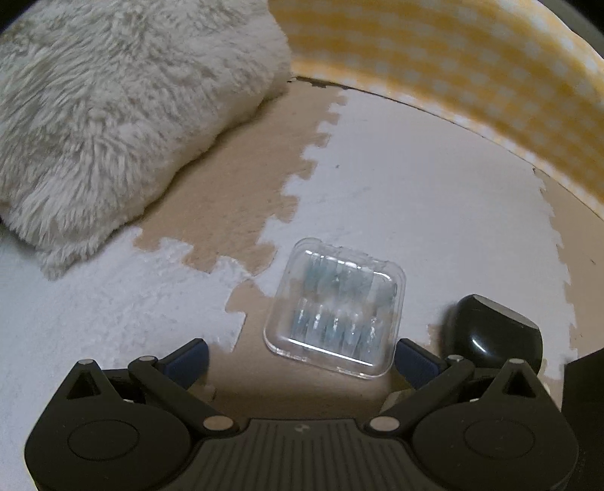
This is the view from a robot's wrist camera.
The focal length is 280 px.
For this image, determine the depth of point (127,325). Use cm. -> The image puts point (127,325) at a depth of 15.5 centimeters.
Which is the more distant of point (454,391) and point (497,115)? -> Between point (454,391) and point (497,115), the greater distance from the camera belongs to point (497,115).
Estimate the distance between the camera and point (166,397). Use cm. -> Point (166,397) appears at a camera distance of 7.0 centimeters.
